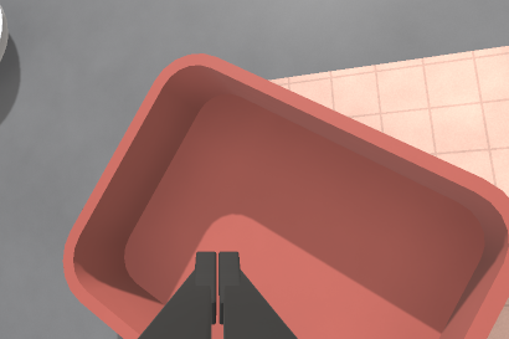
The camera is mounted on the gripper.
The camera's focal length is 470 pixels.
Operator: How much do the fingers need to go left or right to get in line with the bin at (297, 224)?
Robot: right by 45 millimetres
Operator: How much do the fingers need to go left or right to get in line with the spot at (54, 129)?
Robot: left by 119 millimetres
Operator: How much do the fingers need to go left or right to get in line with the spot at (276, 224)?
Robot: right by 34 millimetres
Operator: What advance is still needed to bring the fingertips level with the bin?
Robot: about 98 millimetres
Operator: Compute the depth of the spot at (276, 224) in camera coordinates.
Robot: about 267 millimetres
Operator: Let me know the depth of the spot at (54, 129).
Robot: about 343 millimetres
